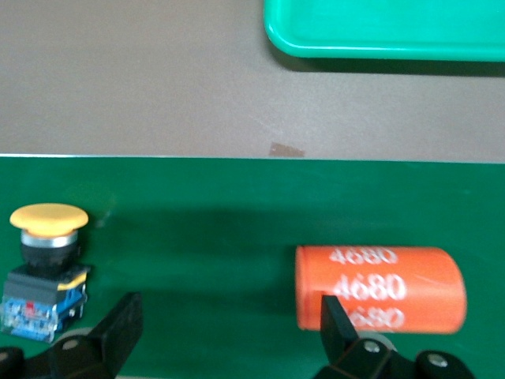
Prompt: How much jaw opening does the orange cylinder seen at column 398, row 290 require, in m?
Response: It's about 0.045 metres across.

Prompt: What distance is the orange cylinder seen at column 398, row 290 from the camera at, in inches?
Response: It's 6.1 inches away.

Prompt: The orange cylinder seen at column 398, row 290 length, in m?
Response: 0.086 metres, roughly.

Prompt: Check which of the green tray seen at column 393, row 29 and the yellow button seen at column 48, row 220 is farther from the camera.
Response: The green tray is further.

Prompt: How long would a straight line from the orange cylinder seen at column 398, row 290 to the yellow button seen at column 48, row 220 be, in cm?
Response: Looks like 20.1 centimetres.

